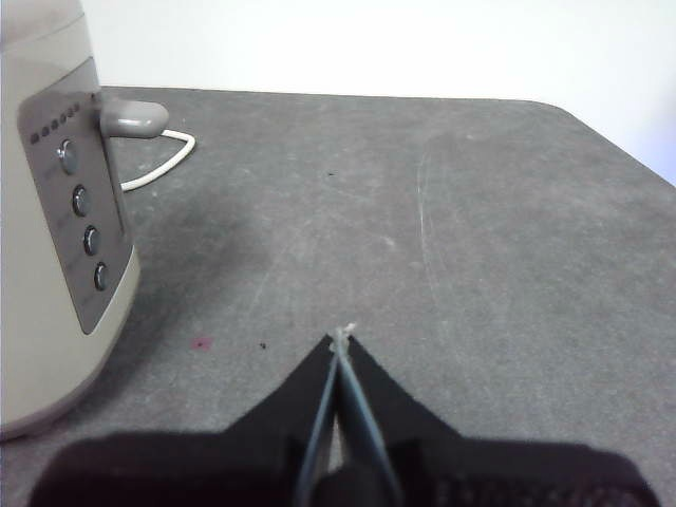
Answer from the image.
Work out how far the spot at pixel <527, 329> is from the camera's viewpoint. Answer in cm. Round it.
32 centimeters.
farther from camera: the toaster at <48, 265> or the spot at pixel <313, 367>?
The toaster at <48, 265>.
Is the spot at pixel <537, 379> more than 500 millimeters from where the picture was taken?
no
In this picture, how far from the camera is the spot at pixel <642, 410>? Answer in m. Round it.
It's 0.27 meters away.
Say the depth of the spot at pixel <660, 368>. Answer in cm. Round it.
Close to 29 centimeters.
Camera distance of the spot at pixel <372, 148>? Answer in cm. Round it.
56 centimeters from the camera.
